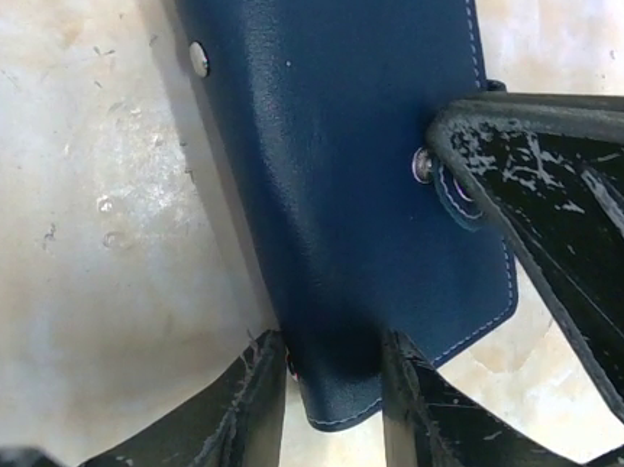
State how much farther from the camera point 123,250 is than point 484,444.
5.1 cm
quick q: point 230,91 under 30 cm from the cam?
yep
What's the camera depth reading for point 420,383?
10.4 cm
